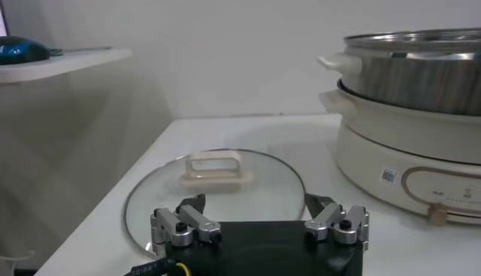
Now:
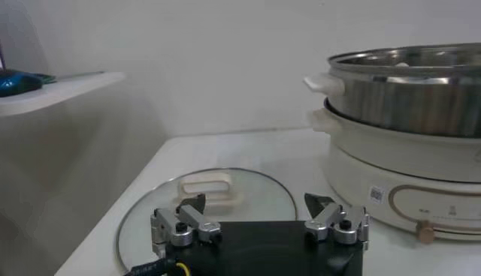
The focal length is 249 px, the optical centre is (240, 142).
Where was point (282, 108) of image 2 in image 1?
[290, 92]
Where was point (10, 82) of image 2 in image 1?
[18, 50]
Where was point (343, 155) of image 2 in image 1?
[355, 136]
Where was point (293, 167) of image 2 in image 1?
[301, 150]
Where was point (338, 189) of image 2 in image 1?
[348, 172]
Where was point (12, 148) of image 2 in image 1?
[17, 124]
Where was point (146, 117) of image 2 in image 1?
[152, 97]
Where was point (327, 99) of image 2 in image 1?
[340, 80]
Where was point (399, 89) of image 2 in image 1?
[420, 65]
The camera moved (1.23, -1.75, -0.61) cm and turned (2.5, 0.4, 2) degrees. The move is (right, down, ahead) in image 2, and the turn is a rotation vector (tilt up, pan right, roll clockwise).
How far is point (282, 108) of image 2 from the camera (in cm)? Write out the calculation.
Same point in image 1: (290, 92)
Lens distortion: small
With the camera's turn undone = (290, 92) rotated by (-2.5, -0.4, -2) degrees = (286, 102)
Parallax in y = 102 - 108 = -6 px, too small to triangulate
Estimated depth: about 71.6 cm
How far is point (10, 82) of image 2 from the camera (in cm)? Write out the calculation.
Same point in image 1: (18, 50)
Lens distortion: small
With the camera's turn undone = (18, 50) rotated by (-2.5, -0.4, -2) degrees = (15, 69)
Parallax in y = 69 - 82 = -13 px
Pixels from centre = 69 - 142 = -73 px
Depth = (focal length * move down - pixels from centre * move ahead) / parallax = (249 * (-1.75) - (-73) * (-0.61)) / (-13) = (-435.75 - 44.53) / (-13) = -480.28 / (-13) = 36.9 cm
